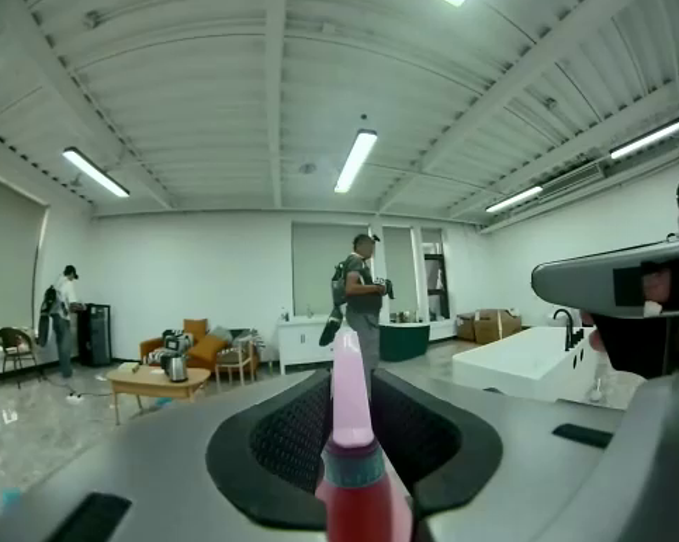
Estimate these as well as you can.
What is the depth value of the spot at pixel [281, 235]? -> 3.70 metres
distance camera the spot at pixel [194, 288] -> 3.20 metres
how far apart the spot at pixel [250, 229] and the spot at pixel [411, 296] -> 3.42 metres
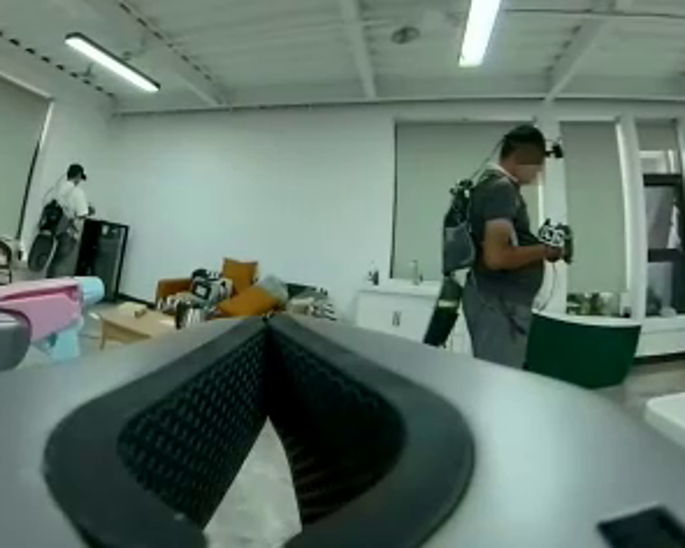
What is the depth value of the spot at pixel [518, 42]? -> 2.54 metres
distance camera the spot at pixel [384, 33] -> 2.47 metres
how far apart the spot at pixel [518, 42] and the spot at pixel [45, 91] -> 5.31 metres
